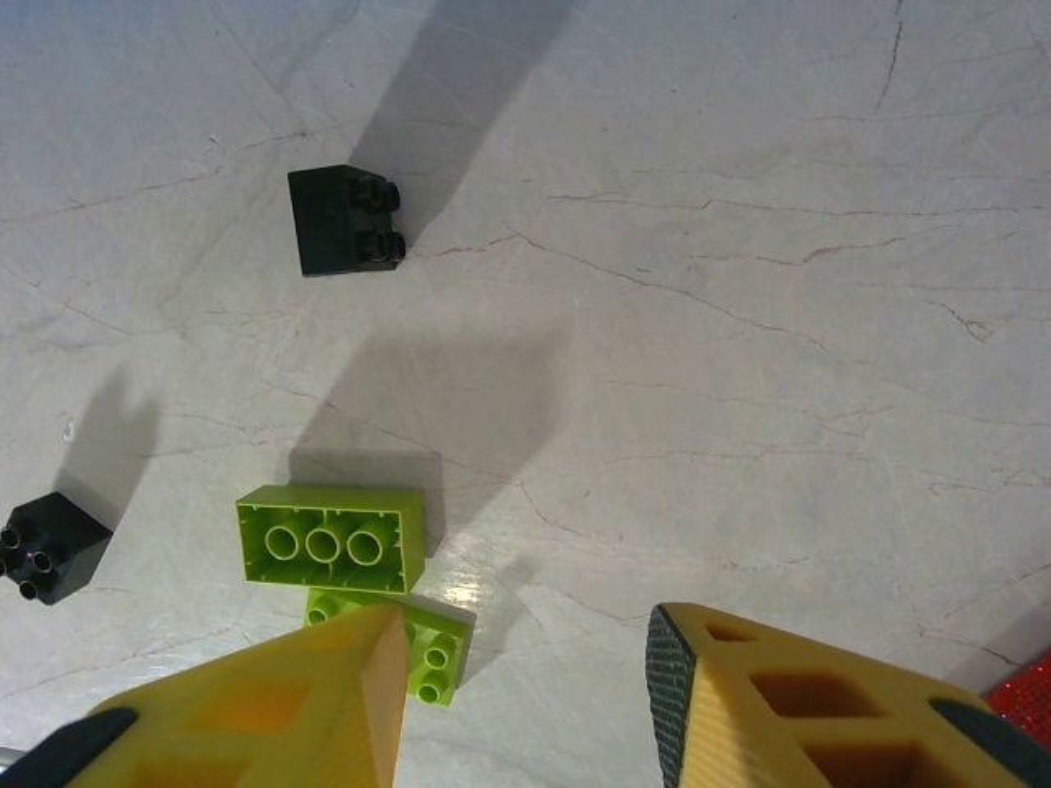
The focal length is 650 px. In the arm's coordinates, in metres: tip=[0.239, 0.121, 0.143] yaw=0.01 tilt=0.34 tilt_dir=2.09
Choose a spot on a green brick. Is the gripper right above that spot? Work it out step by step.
Green brick: at (319, 537)
Spot straight below the gripper: (591, 435)
Gap right in the image ≈ -0.096 m
Gap up in the image ≈ -0.037 m
Image right, in the arm's axes = (cos(yaw), sin(yaw)) = (cos(0.01), sin(0.01)) = (1.000, 0.010)
Image up, in the arm's axes = (-sin(yaw), cos(yaw)) = (-0.010, 1.000)
Move = gap right × image right + gap up × image up = -0.096 × (1.000, 0.010) + (-0.037) × (-0.010, 1.000) = (-0.096, -0.038) m
Goal = tip + move = (0.239, 0.121) + (-0.096, -0.038) = (0.143, 0.083) m
Distance to move = √((-0.096)² + (-0.038)²) = 0.103 m
Lined up (within 0.02 m)? 0.103 ≥ 0.02, so no
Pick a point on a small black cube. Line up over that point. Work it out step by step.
Small black cube: at (345, 204)
Spot straight below the gripper: (591, 435)
Gap right in the image ≈ -0.070 m
Gap up in the image ≈ 0.076 m
Image right, in the arm's axes = (cos(yaw), sin(yaw)) = (cos(0.01), sin(0.01)) = (1.000, 0.010)
Image up, in the arm's axes = (-sin(yaw), cos(yaw)) = (-0.010, 1.000)
Move = gap right × image right + gap up × image up = -0.070 × (1.000, 0.010) + 0.076 × (-0.010, 1.000) = (-0.071, 0.075) m
Goal = tip + move = (0.239, 0.121) + (-0.071, 0.075) = (0.168, 0.196) m
Distance to move = √((-0.071)² + 0.075²) = 0.103 m
Lined up to begin with (within 0.02 m)? 0.103 ≥ 0.02, so no
